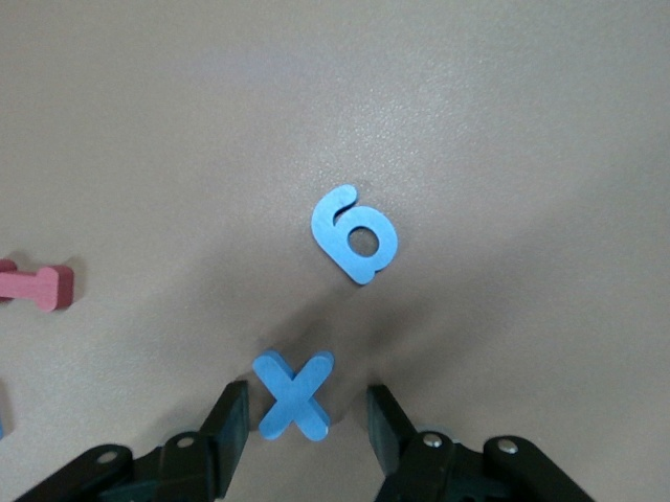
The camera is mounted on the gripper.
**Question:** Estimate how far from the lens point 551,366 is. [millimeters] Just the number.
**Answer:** 148

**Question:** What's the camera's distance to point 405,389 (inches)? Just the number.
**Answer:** 5.9

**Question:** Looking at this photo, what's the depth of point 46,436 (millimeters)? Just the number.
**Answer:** 158

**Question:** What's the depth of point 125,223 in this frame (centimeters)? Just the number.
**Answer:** 15.3

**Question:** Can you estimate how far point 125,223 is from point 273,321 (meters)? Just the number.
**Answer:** 0.068

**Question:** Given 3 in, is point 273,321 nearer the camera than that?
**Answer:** no

